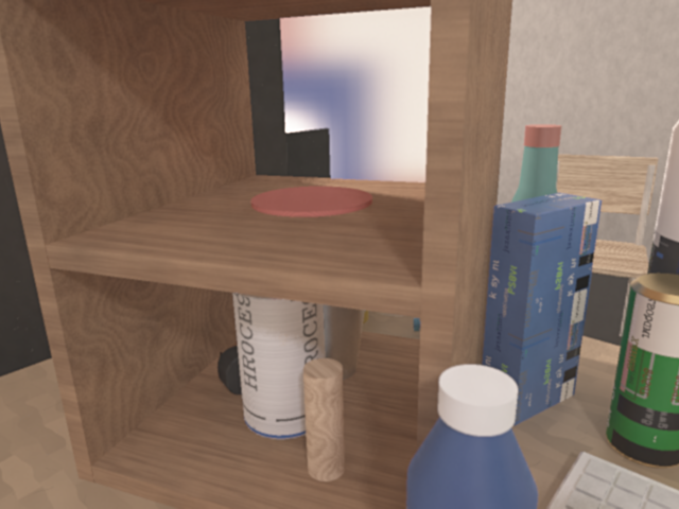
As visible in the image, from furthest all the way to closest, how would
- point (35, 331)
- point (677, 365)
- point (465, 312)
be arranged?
point (35, 331)
point (677, 365)
point (465, 312)

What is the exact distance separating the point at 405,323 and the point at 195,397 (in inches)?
10.35

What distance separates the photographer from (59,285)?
1.073 ft

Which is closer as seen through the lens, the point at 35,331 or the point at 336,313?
the point at 336,313

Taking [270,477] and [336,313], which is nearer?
[270,477]

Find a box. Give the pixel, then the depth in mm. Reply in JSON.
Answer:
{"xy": [540, 295], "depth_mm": 395}

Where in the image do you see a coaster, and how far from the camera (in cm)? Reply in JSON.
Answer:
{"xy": [311, 202], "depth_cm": 39.6}

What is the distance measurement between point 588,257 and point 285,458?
0.931ft

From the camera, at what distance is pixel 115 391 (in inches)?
15.01

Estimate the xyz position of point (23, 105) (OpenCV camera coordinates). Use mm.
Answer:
(-181, -85, 293)

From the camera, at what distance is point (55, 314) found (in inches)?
12.97

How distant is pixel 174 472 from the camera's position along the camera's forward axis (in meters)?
0.358

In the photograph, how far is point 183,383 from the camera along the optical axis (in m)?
0.460

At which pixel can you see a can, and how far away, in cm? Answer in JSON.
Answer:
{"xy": [661, 367], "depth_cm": 34.9}

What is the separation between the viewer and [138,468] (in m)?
0.363

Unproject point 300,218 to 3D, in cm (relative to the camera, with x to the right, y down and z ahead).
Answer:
(-2.7, -2.5, 36.3)

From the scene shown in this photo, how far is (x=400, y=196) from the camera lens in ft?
1.401

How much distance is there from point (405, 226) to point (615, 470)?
0.718 feet

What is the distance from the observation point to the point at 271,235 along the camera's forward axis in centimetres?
32.3

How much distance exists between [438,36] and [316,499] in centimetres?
28.2
